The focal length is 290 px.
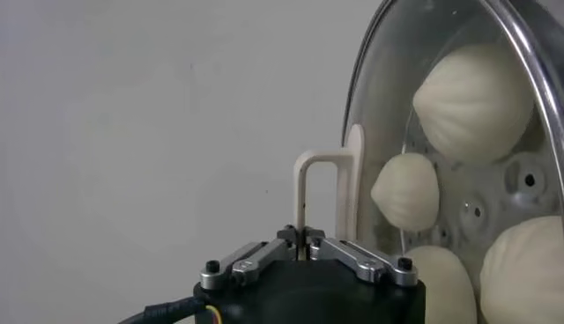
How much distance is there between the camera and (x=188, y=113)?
20.80 inches

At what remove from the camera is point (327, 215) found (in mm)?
575

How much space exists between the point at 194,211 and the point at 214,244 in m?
0.079

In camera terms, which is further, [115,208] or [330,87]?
[115,208]

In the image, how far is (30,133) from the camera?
1.773ft

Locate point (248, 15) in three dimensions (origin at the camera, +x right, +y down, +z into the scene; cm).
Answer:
(-5.7, -26.0, 49.8)

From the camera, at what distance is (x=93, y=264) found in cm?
59.4

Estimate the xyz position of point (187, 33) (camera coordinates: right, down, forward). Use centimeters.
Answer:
(-16.4, -23.2, 50.1)

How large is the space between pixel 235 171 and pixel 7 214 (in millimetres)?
463

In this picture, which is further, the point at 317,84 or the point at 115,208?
the point at 115,208

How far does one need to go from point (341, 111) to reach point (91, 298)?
645mm

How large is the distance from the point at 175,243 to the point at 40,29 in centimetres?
45.2

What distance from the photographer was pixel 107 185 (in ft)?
1.837

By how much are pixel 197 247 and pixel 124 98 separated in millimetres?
318

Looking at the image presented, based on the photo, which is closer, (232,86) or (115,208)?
(232,86)

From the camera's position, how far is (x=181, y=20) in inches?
19.57

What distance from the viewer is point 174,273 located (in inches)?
23.65

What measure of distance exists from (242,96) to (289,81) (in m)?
0.088

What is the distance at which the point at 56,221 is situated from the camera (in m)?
0.574

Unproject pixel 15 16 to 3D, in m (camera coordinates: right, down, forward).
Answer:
(-0.459, -0.259, 0.499)

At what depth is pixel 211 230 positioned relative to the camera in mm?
578
